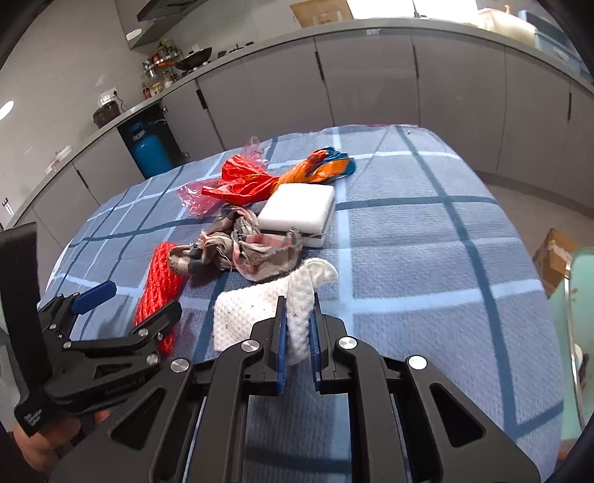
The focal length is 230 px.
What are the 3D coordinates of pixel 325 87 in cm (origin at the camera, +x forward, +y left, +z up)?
(89.3, -14.9, 73.3)

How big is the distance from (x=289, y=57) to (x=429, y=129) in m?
0.73

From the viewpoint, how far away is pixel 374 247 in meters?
0.17

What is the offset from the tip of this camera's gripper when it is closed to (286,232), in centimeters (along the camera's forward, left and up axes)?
(5.5, 0.7, 4.6)

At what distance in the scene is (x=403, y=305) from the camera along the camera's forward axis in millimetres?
135

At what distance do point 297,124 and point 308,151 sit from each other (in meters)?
0.95

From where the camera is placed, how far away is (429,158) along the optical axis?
9.52 inches

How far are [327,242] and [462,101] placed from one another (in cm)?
100.9

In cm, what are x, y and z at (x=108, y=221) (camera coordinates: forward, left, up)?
(39.2, 42.1, 5.1)

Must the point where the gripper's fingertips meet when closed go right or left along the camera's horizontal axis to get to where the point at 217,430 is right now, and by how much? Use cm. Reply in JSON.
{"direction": "left", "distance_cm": 2.0}

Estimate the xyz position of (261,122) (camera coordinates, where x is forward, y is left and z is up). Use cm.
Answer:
(119.3, 18.7, 70.4)

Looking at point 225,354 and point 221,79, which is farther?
point 221,79

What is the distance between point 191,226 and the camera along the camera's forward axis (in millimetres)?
258

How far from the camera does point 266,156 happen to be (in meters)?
0.33

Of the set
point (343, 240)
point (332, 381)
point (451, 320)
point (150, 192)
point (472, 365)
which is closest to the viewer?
point (332, 381)

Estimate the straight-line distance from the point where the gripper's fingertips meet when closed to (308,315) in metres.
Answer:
0.02

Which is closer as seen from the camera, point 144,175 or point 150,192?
point 150,192

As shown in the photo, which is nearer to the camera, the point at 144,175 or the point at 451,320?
the point at 451,320

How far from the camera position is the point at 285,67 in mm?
875

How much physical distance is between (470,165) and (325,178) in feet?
3.43

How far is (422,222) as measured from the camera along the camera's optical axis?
0.18 metres

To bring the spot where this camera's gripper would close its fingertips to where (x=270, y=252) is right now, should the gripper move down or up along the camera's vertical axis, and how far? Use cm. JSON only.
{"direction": "up", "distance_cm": 3.0}

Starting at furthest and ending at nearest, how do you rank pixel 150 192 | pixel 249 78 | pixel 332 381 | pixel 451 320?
pixel 249 78 → pixel 150 192 → pixel 451 320 → pixel 332 381

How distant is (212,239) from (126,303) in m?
0.14

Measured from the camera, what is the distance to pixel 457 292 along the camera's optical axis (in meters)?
0.13

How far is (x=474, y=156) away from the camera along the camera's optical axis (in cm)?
77.6

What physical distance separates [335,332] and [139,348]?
11.3 centimetres
